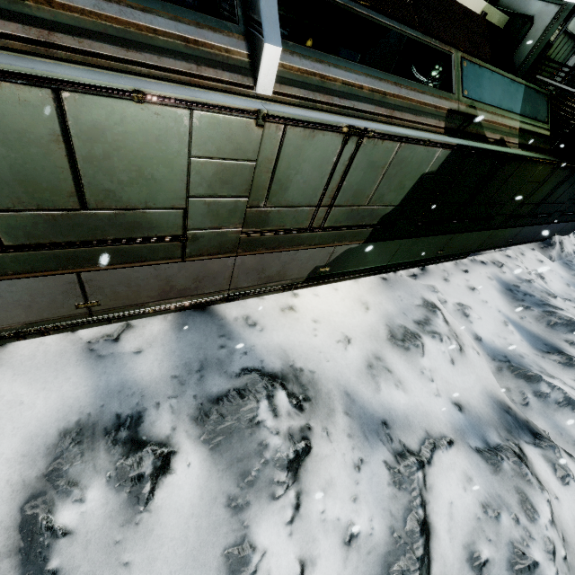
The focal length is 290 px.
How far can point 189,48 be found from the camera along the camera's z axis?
8.21 feet

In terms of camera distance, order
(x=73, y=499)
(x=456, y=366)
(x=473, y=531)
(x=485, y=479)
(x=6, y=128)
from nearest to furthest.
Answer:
(x=6, y=128), (x=73, y=499), (x=473, y=531), (x=485, y=479), (x=456, y=366)

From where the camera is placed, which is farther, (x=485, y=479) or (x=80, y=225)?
(x=485, y=479)

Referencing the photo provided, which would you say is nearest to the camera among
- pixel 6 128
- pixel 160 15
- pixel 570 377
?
pixel 6 128

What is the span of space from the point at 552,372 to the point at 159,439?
7666mm

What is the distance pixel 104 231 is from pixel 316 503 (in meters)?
3.61

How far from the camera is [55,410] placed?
3.15 metres

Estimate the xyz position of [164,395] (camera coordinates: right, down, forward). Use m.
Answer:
(-1.49, 1.32, 3.50)

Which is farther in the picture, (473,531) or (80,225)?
(473,531)

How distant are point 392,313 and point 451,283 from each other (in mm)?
2492

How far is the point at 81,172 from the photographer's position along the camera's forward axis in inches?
95.0

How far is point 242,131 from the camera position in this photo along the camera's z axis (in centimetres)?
275

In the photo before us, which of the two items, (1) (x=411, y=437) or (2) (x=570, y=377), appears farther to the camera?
(2) (x=570, y=377)

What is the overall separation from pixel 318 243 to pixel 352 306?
5.36 feet

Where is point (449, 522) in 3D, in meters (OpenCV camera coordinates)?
(1.99, 2.88, 3.53)

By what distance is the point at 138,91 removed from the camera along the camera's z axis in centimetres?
218

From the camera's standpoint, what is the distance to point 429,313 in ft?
19.8

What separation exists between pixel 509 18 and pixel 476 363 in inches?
312

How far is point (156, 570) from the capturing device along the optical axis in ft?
8.43

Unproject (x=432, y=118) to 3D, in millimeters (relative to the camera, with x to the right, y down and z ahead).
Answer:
(2143, -2501, 4246)

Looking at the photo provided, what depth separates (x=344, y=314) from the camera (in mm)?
5383

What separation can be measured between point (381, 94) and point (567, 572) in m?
6.43

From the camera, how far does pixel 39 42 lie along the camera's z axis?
6.59 feet
